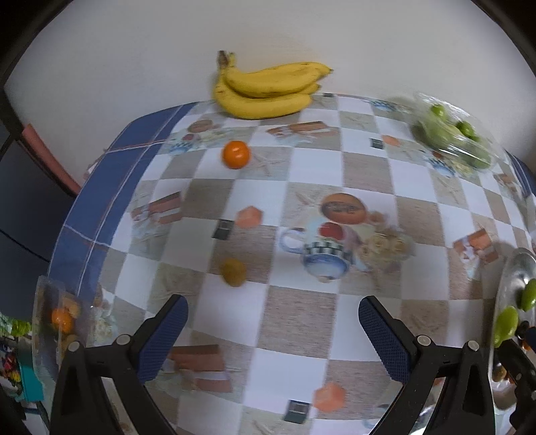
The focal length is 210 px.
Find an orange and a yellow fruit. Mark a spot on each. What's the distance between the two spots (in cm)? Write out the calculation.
Orange: pixel (235, 154), depth: about 23.6 cm
Yellow fruit: pixel (241, 106), depth: about 29.2 cm
Difference across the image: about 11.6 cm
Depth difference = 29.2 - 23.6 = 5.6 cm
Distance = sqrt(difference across the image^2 + depth difference^2) = sqrt(11.6^2 + 5.6^2) = 12.9 cm
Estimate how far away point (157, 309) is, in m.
0.192
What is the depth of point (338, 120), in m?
0.285
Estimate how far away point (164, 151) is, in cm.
31.2
